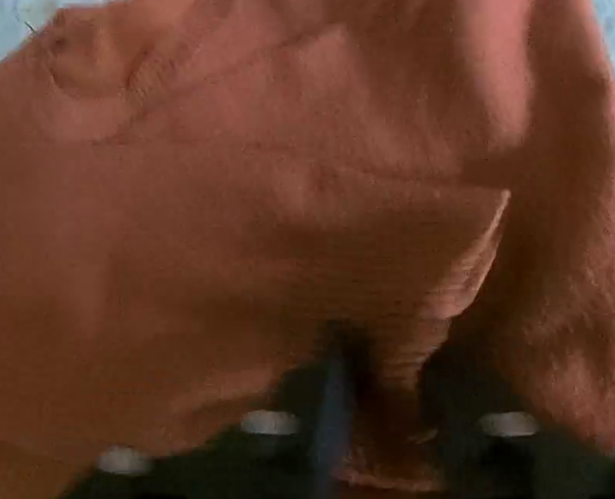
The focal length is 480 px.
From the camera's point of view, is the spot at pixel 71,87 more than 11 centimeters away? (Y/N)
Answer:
Y
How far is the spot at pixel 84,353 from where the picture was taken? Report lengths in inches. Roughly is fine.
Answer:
Close to 6 inches.
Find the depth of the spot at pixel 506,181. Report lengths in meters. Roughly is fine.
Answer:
Depth: 0.12 meters.
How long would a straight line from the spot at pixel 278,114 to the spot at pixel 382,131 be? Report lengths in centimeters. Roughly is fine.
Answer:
Approximately 4 centimeters.
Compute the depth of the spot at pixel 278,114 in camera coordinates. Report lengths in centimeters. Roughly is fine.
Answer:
Approximately 17 centimeters.
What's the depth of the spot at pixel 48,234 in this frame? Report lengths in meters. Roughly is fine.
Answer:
Looks like 0.19 meters.
